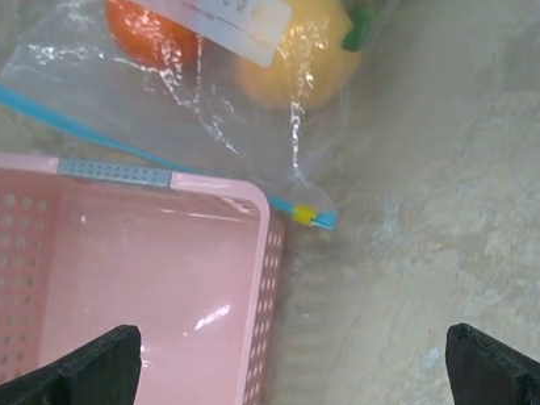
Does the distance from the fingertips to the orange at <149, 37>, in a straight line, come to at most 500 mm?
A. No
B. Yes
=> B. Yes
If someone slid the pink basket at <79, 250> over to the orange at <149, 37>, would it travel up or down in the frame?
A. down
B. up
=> B. up
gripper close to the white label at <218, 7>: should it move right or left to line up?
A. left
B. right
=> A. left
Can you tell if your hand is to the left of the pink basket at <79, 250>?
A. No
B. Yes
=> A. No
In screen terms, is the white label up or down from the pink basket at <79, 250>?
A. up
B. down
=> A. up
